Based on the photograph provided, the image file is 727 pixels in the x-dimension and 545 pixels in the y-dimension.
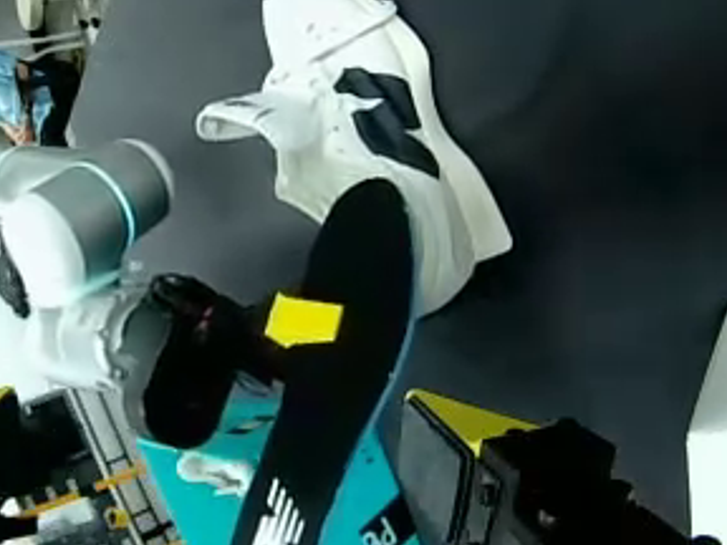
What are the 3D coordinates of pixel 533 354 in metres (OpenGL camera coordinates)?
(0.136, -0.066, -0.404)

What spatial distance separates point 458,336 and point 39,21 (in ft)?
9.236

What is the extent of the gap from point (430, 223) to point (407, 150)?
0.170ft

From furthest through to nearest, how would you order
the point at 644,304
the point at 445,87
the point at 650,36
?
1. the point at 445,87
2. the point at 644,304
3. the point at 650,36

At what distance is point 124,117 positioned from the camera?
2.601 ft

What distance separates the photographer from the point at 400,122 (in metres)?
0.359

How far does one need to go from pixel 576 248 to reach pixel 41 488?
2.776 meters

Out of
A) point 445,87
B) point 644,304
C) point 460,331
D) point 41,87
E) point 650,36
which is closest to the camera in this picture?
point 650,36

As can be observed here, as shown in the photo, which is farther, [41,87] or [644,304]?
[41,87]

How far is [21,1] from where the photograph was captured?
2111mm

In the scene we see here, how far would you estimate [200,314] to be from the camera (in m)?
0.333

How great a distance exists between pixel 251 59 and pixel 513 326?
0.369 m

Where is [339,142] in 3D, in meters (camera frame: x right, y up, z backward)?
(-0.014, 0.083, -0.337)

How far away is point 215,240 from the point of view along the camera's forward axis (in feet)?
2.292

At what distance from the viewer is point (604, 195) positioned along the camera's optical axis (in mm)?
324

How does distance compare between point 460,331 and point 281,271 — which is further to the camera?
point 281,271

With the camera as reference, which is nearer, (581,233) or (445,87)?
(581,233)

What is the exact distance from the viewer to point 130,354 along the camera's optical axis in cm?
35.3

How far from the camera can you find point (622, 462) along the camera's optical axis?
1.205ft

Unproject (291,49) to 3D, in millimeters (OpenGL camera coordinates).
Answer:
(-49, 167, -373)

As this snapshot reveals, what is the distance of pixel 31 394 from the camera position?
274.8cm

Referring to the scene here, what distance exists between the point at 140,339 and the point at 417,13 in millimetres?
315

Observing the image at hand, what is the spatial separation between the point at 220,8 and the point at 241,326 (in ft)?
1.242
